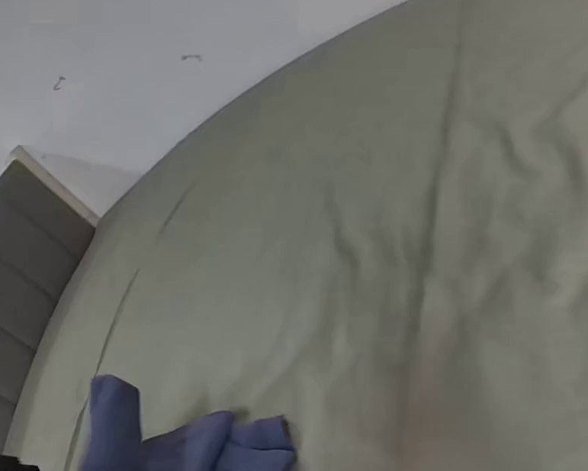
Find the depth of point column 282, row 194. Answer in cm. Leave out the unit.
48.7
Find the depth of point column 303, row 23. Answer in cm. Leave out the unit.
101.5
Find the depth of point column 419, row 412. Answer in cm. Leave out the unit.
20.1
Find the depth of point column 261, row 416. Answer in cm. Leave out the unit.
27.7
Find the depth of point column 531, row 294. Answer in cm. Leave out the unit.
20.6
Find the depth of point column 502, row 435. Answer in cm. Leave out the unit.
16.4
